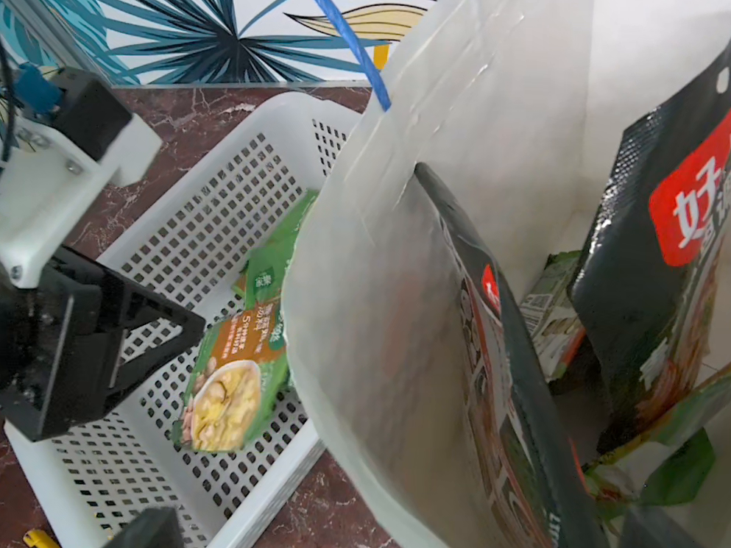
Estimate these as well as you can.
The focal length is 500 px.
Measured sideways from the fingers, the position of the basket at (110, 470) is 8.6 inches to the left.
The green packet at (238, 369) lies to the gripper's left.
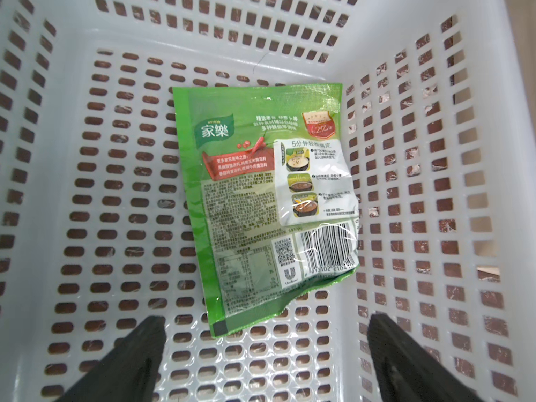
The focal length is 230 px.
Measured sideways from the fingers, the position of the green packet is 0.2 inches to the right.
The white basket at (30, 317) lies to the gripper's left.
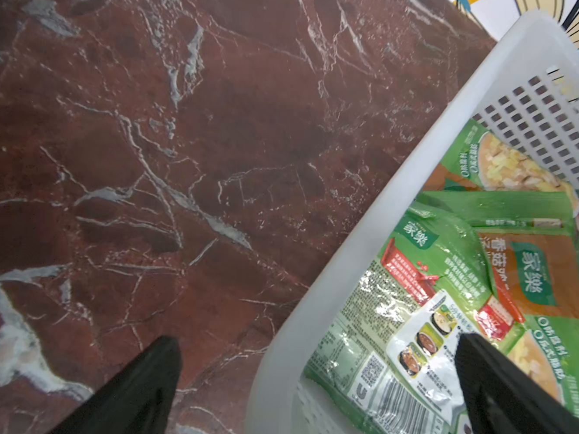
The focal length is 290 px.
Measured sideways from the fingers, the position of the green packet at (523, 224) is 6.8 inches to the right.
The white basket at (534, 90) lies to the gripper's right.
